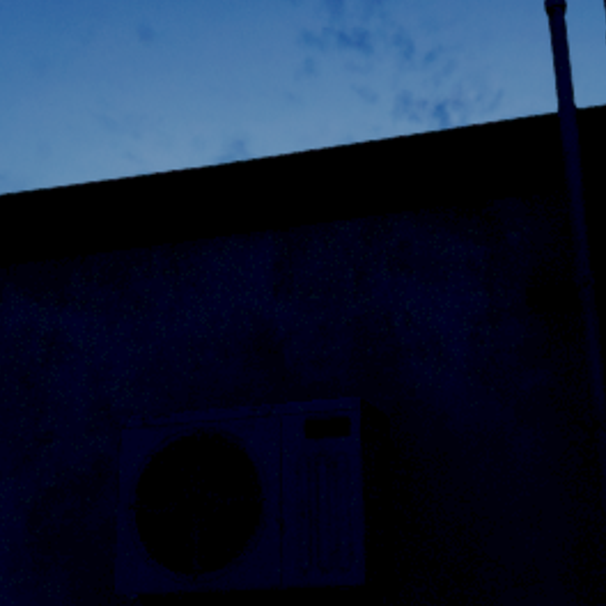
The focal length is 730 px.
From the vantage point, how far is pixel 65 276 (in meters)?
3.17

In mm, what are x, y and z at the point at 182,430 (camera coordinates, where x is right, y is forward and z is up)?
(-355, 2312, -400)

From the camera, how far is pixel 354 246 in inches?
109

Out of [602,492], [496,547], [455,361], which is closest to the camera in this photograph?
[602,492]

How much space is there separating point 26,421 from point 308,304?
121 centimetres

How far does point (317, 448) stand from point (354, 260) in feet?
2.81

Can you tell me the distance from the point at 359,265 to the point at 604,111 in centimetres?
102

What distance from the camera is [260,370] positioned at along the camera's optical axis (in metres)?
2.75

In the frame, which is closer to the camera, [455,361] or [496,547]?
[496,547]

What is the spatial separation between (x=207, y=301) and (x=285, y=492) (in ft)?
3.28

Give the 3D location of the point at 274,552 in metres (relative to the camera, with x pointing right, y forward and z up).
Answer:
(-0.07, 2.10, -0.72)

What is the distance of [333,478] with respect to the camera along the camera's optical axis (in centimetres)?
210

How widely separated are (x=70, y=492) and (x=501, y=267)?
1808mm

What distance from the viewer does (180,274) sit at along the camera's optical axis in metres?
2.99

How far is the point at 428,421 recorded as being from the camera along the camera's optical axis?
2475 millimetres

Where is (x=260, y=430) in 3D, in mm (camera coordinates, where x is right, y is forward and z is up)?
(-115, 2223, -389)

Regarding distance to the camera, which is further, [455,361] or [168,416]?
[455,361]

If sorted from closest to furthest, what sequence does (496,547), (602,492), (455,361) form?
(602,492) < (496,547) < (455,361)

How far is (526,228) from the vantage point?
256 cm

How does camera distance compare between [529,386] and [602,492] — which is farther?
[529,386]

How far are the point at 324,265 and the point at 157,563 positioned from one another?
1.20 meters

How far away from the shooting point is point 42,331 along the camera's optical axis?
3128 millimetres

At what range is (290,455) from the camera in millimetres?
2167
